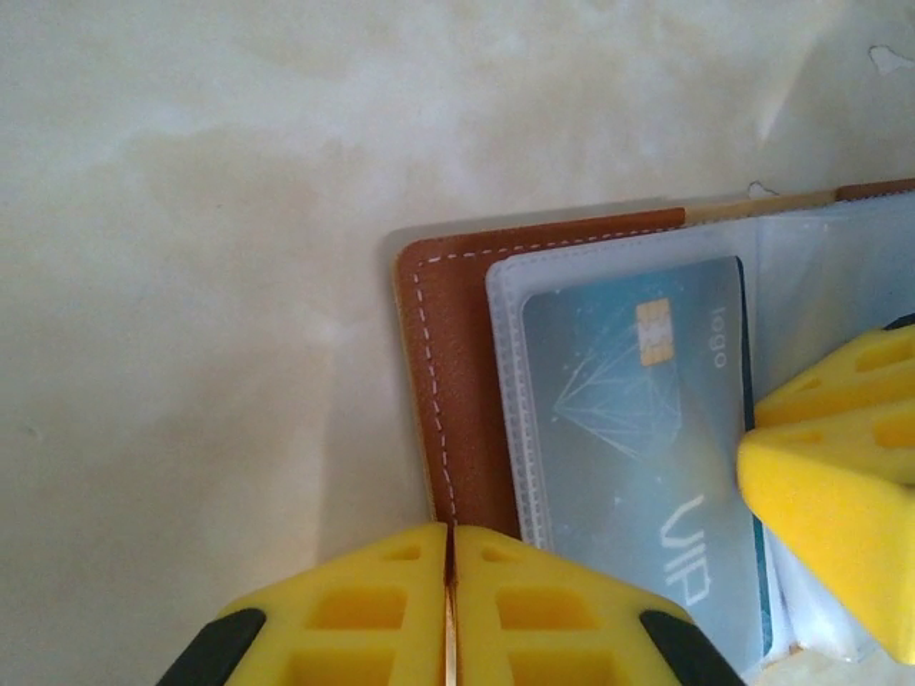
Lining the jaws up with the blue credit card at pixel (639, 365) requires a translation of 3.2 cm right and 2.7 cm up.
Projected onto the approach axis, the distance from the fingertips to the blue credit card comes to 1.6 cm.
